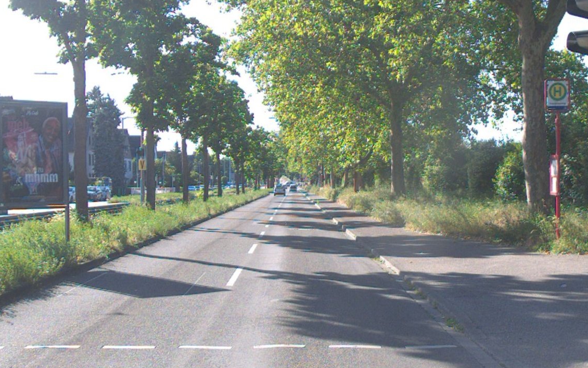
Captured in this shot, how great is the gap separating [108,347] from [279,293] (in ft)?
13.6

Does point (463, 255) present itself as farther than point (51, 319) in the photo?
Yes

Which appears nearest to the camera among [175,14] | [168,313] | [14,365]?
[14,365]

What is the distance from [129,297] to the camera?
11.5 metres

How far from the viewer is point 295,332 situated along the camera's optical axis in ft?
28.1

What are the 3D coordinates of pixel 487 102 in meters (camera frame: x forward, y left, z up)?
(31.70, -7.33, 2.94)

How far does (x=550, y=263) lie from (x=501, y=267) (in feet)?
2.96

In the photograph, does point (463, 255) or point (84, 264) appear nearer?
point (84, 264)

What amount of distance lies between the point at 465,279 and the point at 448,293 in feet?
4.78

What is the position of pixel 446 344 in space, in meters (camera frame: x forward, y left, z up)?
(7.98, -1.45, -1.46)

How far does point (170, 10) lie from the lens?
29.3 meters

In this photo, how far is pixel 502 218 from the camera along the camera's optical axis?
20346 millimetres

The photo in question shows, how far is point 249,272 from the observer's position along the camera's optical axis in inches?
578

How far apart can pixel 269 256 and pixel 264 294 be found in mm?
6560

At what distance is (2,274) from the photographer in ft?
37.4

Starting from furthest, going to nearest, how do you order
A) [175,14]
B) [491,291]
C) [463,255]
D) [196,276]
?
[175,14]
[463,255]
[196,276]
[491,291]

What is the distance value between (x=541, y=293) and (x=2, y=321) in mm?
6579

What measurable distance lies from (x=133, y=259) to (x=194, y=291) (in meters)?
5.52

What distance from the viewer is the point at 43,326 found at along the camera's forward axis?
9083mm

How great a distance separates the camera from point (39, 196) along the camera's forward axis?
1615 cm

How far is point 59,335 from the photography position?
8.53 metres

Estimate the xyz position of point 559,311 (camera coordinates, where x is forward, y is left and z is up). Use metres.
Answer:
(9.29, -2.95, -1.35)
